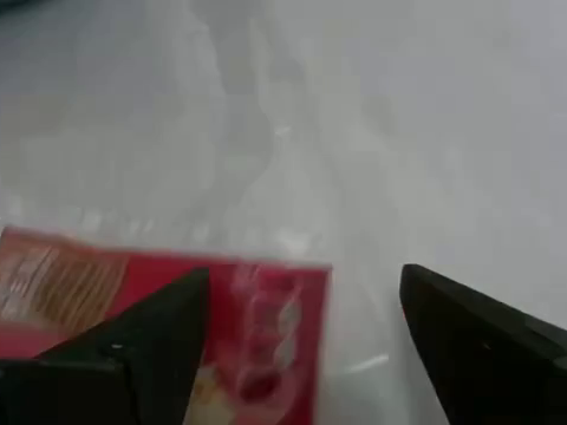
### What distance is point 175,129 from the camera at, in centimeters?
Close to 15.6 centimeters.

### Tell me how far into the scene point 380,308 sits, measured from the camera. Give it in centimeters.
Looks like 11.5 centimeters.

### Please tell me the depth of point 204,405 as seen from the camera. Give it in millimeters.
The camera is 96 millimeters from point 204,405.

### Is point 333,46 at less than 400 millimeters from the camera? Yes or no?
Yes.

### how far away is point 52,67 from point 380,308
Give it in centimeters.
roughly 18.7 centimeters

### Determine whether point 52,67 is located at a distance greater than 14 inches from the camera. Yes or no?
No.

